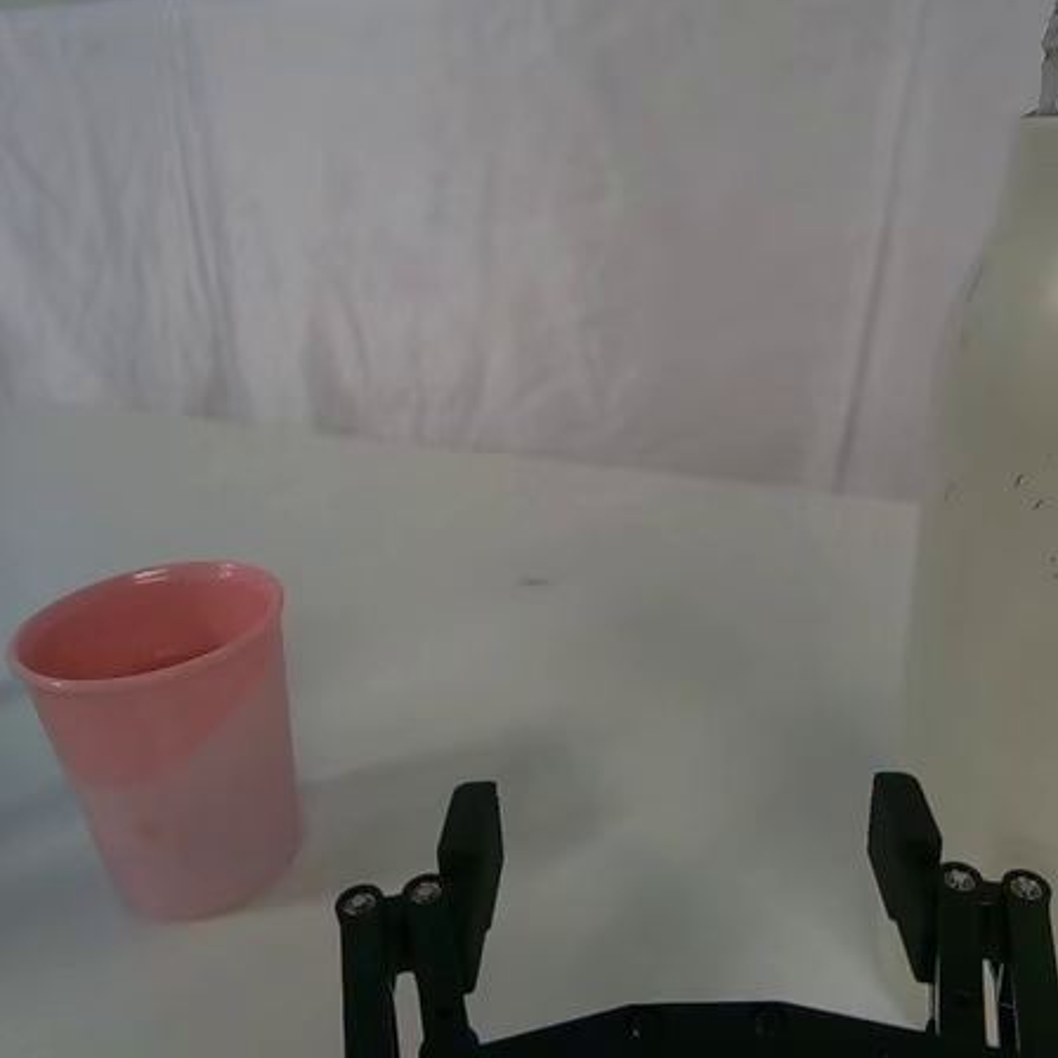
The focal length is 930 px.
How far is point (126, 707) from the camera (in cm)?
22.5
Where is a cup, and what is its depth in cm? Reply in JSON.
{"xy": [126, 697], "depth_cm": 22.4}
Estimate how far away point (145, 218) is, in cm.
74.9
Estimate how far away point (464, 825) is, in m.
0.16
